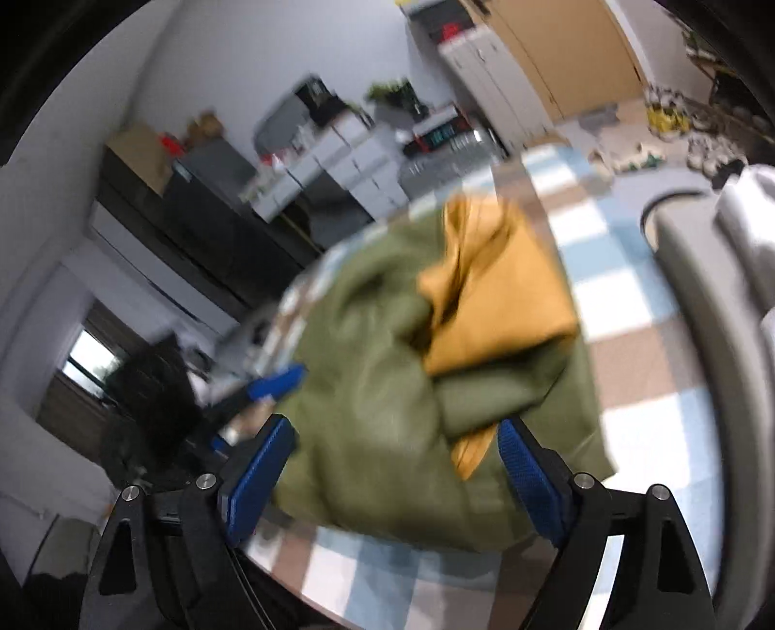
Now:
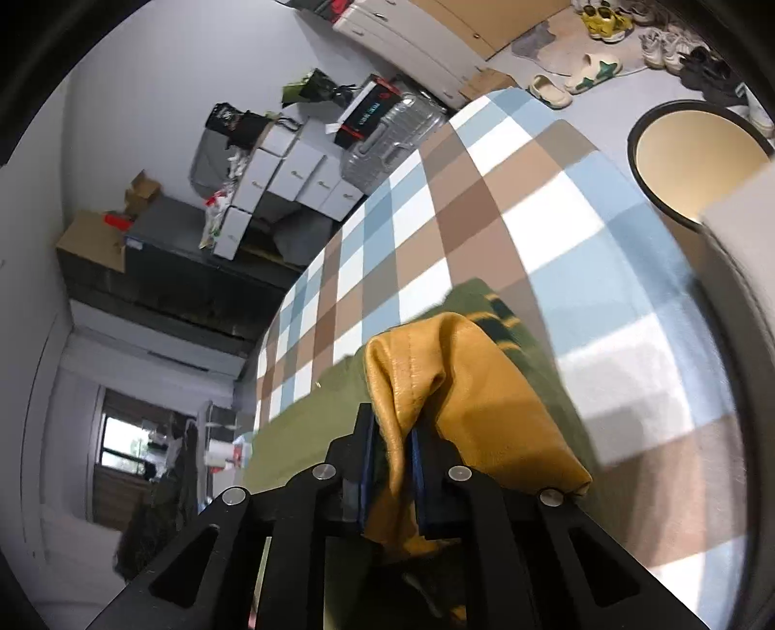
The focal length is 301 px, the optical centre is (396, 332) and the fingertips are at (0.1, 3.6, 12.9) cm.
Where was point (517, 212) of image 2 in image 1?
[559, 218]
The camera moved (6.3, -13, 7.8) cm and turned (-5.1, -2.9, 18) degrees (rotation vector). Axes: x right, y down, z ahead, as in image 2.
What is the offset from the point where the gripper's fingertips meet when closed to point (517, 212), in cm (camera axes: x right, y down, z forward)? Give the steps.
Match in image 1: (559, 218)
Lens distortion: too large to triangulate
Depth ≈ 20.4 cm
Right of the camera ≈ 9.2 cm
Down from the camera ≈ -9.2 cm
Offset = (right, down, depth) − fingertips = (9.2, -9.2, 20.4) − (0.1, 3.6, 12.9) = (9.1, -12.8, 7.5) cm
Between the fingers? no
